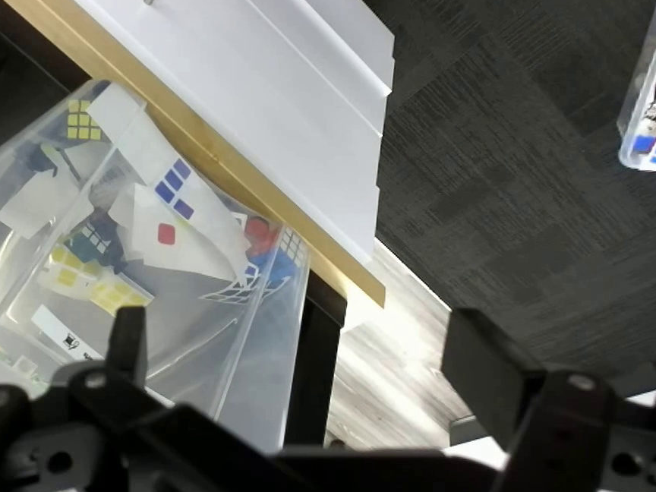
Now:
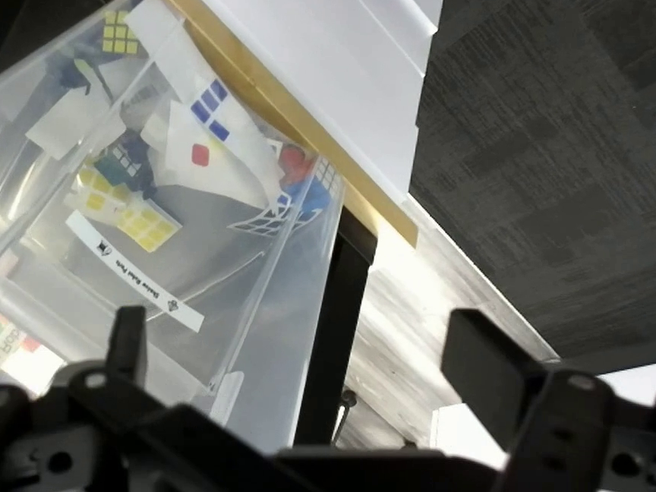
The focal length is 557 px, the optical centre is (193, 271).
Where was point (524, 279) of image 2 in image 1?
[498, 319]
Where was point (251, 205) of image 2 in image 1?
[220, 278]
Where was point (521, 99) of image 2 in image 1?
[477, 148]
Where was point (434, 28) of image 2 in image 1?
[388, 89]
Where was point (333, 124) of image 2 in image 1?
[296, 191]
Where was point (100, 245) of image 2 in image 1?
[67, 339]
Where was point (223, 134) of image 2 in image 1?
[188, 212]
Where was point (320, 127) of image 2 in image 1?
[283, 196]
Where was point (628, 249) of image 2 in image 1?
[593, 285]
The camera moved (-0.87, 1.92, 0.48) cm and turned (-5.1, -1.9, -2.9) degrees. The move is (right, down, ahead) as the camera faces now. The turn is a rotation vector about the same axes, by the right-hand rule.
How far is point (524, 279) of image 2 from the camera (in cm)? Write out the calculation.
Same point in image 1: (498, 319)
Lens distortion: small
Corrected for the turn = (498, 319) rotated by (5.1, 1.9, 2.9) degrees = (519, 286)
Parallax in y = 286 - 279 = 7 px, too small to triangulate
Depth: about 161.2 cm
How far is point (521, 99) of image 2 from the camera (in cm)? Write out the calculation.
Same point in image 1: (477, 148)
Lens distortion: small
Corrected for the turn = (477, 148) rotated by (5.1, 1.9, 2.9) degrees = (515, 108)
Parallax in y = 108 - 99 = 9 px, too small to triangulate
Depth: about 128.4 cm
